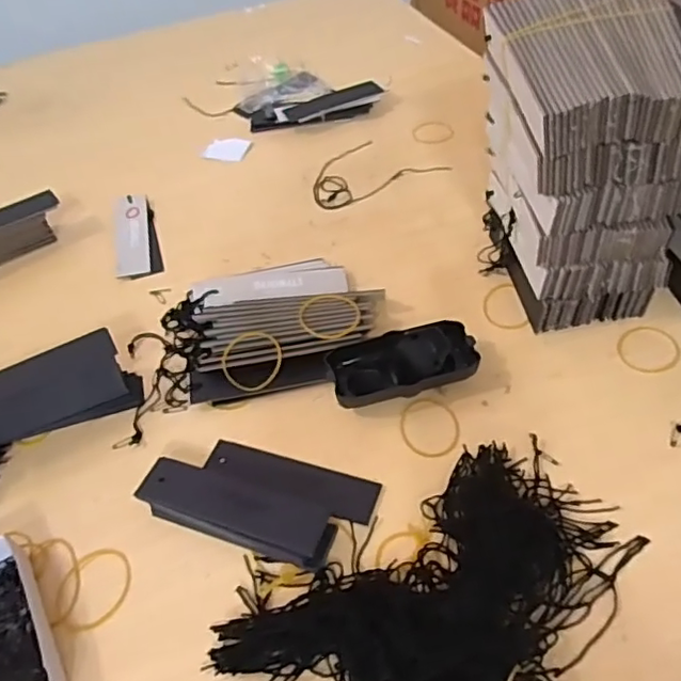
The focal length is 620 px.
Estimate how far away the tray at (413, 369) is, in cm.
46.9
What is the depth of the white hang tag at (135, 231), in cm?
63.4
